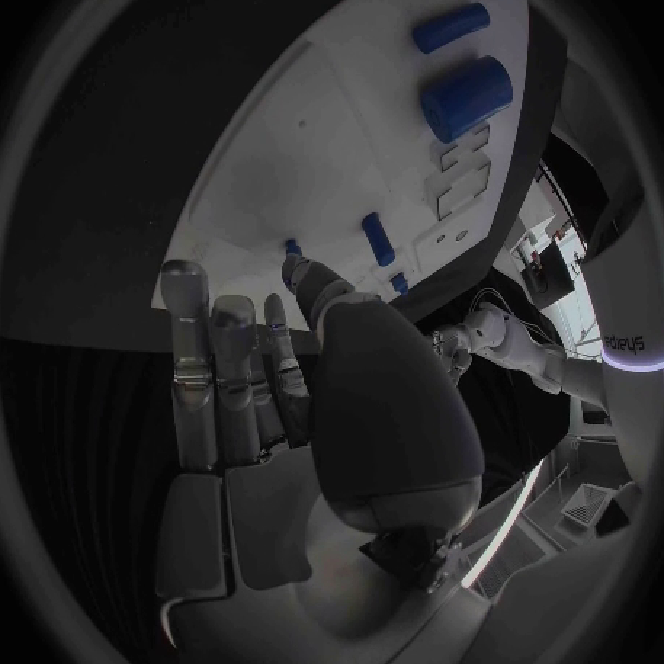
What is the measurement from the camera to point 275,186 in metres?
0.101

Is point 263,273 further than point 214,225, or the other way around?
point 263,273

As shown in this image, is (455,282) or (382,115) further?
(455,282)

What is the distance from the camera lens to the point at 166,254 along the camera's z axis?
4.52 inches

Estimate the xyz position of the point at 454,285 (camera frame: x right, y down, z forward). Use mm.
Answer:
(365, -110, 512)

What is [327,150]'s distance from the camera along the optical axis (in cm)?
9.5

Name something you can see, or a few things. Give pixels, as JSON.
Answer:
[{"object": "large cylinder", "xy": [465, 96]}]

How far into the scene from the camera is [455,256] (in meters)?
0.327

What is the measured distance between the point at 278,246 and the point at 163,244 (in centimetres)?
9.3

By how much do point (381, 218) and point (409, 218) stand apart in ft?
0.181

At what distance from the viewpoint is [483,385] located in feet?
3.183

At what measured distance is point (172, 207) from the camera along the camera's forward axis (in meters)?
0.093

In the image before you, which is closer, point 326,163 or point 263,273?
point 326,163

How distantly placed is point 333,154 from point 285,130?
3.3cm

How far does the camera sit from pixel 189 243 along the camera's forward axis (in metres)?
0.116

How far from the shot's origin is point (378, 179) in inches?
4.93

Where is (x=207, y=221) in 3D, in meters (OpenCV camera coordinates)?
(-0.076, -0.054, 0.097)

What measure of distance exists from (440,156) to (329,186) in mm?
96
